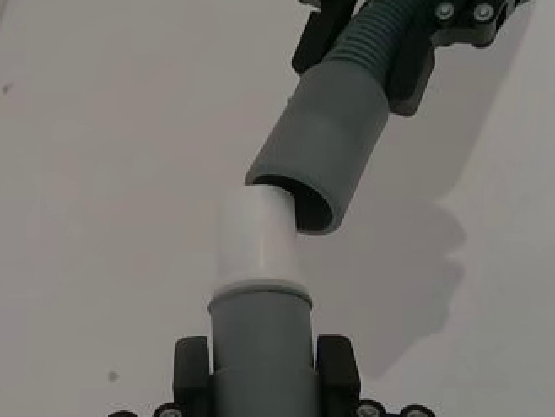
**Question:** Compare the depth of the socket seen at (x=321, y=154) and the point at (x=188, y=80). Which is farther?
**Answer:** point at (x=188, y=80)

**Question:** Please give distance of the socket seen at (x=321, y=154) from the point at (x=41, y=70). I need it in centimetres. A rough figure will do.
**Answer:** 41

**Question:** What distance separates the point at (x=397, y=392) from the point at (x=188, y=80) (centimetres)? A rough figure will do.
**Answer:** 27

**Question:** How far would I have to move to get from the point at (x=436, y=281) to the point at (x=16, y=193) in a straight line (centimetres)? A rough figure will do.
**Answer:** 28

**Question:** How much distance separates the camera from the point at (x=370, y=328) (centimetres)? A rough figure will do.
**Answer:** 30

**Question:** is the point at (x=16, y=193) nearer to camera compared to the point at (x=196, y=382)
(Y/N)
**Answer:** N

